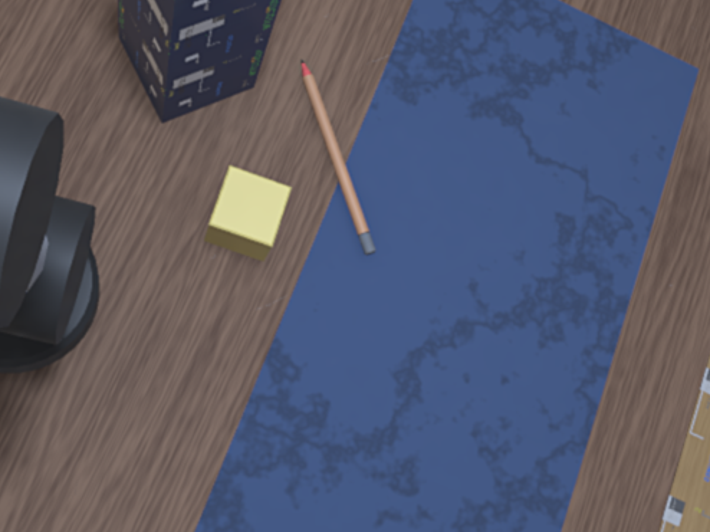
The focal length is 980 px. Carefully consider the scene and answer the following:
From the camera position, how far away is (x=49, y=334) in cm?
52.1

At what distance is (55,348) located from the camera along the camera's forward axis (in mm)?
594

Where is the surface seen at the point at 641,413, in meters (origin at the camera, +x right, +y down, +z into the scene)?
(0.207, 0.107, 0.708)

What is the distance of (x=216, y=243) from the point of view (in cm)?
66.1

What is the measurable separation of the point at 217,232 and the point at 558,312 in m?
0.253

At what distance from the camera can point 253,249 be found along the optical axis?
64.9 cm

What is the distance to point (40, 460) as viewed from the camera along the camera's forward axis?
1.997 feet

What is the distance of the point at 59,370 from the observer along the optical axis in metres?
0.624

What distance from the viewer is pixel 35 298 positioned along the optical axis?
1.657 ft

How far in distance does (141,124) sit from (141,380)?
0.575 feet

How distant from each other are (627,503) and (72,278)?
412mm

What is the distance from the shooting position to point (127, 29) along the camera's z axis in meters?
0.648

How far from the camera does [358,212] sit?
68.5cm

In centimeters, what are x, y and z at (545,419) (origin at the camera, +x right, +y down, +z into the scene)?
(13.4, 10.8, 68.9)

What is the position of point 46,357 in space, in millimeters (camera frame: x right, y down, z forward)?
(-186, 55, 594)
